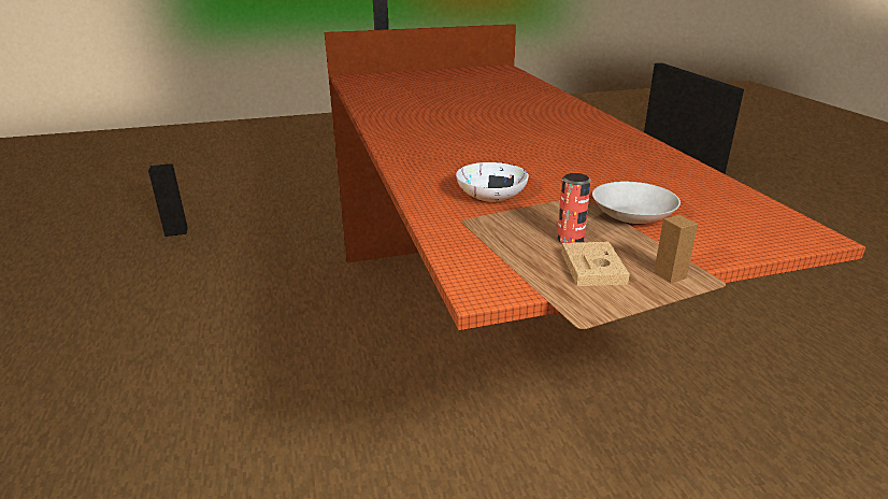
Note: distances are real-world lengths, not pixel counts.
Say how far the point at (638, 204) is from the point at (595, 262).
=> around 313 mm
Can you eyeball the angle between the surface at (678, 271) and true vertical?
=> around 0 deg
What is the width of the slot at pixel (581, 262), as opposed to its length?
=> around 23 mm
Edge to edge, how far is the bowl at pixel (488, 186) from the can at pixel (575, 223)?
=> around 158 mm
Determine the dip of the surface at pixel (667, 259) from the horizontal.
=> around 90 deg
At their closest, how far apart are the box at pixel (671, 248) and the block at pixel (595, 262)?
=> around 59 mm
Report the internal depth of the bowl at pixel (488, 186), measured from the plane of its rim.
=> around 50 mm
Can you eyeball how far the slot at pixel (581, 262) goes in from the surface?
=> around 7 mm
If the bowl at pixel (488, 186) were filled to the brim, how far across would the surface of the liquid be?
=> around 158 mm
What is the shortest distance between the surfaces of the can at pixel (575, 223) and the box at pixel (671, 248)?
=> around 151 mm
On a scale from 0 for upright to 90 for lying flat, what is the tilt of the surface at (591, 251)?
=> around 90 deg
